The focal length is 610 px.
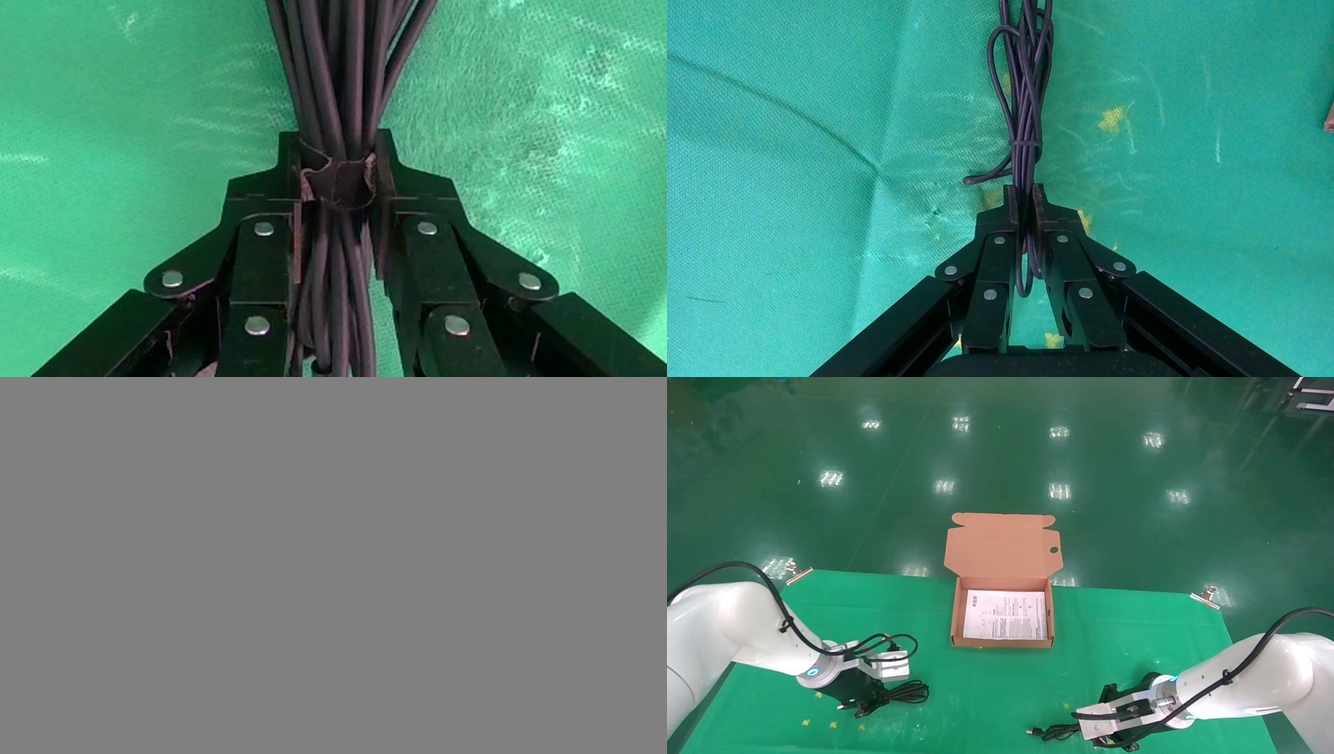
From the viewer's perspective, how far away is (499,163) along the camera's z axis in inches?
6.70

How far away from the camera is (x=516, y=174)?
17.1cm

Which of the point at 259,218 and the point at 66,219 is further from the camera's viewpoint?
the point at 66,219

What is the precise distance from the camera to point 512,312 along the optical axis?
10.8cm

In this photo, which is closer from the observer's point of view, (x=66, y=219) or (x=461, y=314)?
(x=461, y=314)

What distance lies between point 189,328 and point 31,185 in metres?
0.099

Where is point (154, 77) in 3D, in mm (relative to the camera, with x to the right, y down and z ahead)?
(-49, -30, 163)

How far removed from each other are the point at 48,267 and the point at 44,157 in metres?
0.037

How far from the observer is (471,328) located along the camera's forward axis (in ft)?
0.314

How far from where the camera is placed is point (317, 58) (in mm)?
138

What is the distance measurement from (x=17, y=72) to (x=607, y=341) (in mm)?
156

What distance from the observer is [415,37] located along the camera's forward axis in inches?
5.78

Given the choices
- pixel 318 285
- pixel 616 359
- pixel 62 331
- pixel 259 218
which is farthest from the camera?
pixel 62 331

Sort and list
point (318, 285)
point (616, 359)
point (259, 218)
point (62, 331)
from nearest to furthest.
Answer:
1. point (616, 359)
2. point (259, 218)
3. point (318, 285)
4. point (62, 331)

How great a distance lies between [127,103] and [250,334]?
96 mm

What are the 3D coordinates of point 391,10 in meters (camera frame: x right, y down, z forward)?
(0.013, -0.040, 0.136)

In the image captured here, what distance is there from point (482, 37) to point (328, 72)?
4.4 cm

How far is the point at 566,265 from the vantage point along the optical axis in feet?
0.600

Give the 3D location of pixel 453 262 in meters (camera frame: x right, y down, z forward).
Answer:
(0.021, 0.013, 0.112)

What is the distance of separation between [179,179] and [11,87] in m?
0.054

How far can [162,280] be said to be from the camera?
0.109m

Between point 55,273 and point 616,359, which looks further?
point 55,273

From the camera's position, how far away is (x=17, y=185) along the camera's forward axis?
177 mm
